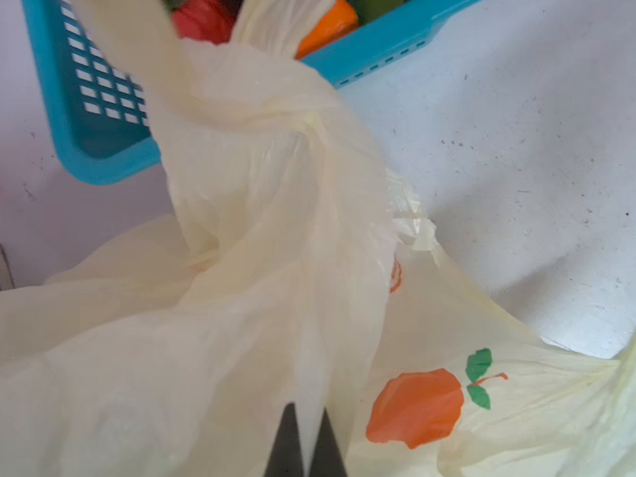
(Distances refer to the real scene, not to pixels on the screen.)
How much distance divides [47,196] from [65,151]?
0.17 metres

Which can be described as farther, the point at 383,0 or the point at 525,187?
the point at 525,187

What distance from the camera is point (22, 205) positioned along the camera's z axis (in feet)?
1.13

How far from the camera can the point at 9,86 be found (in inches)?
13.87

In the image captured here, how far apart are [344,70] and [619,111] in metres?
0.18

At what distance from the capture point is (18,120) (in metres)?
0.35

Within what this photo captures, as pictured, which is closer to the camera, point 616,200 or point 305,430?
point 305,430

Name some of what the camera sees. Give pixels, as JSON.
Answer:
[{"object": "knot", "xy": [284, 112]}]

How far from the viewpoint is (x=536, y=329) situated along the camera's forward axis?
9.59 inches

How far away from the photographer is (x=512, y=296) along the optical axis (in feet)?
0.81

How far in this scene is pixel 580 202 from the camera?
23.8 centimetres

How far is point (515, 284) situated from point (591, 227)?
5.3 cm

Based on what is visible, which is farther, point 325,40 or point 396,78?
point 396,78

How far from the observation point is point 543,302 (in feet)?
0.80

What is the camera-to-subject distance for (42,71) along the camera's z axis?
20.8 cm

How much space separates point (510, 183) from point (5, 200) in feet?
1.42

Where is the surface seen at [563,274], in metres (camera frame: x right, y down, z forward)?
(0.149, 0.019, 0.240)

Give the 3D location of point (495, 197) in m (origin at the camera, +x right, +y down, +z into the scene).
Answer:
(0.113, -0.026, 0.249)
